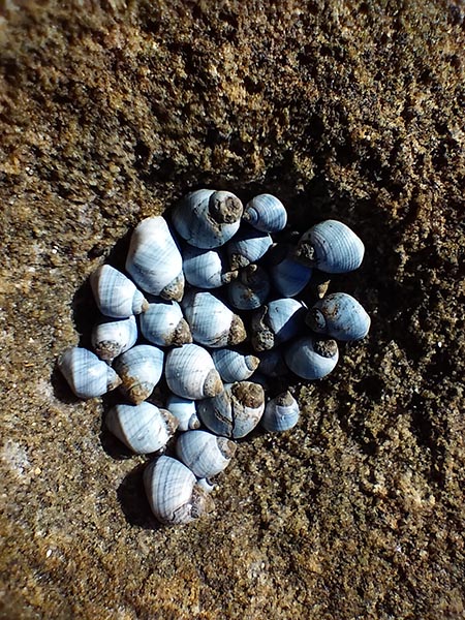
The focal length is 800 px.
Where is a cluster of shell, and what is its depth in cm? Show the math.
Pixel: (211, 335)
Endpoints: (136, 453), (285, 211)
Apparent size = sqrt((285 - 136)^2 + (453 - 211)^2) = 284 px
Physical size ≈ 4.7 cm
Distance = focal length * physical size / apparent size = 800 * 4.7 / 284 = 13.2 cm
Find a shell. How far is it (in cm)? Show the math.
Pixel: (156, 259)
Endpoints: (145, 219), (167, 299)
Apparent size = sqrt((167 - 145)^2 + (299 - 219)^2) = 83 px
Physical size ≈ 1.3 cm
Distance = focal length * physical size / apparent size = 800 * 1.3 / 83 = 12.5 cm
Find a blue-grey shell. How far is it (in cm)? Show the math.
Pixel: (331, 248)
Endpoints: (298, 244), (364, 252)
Apparent size = sqrt((364 - 298)^2 + (252 - 244)^2) = 66 px
Physical size ≈ 1.1 cm
Distance = focal length * physical size / apparent size = 800 * 1.1 / 66 = 13.3 cm
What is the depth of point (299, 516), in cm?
13.5
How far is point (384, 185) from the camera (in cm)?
12.7
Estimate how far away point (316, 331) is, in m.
0.134
